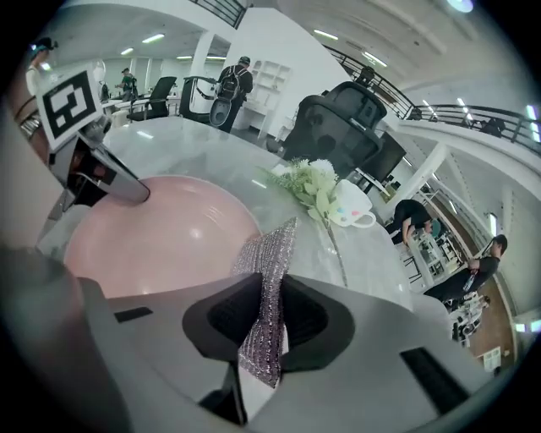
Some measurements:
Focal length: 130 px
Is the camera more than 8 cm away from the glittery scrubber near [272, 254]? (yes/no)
yes

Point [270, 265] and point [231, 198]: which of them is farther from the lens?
point [231, 198]

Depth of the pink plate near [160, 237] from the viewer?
13.8 cm

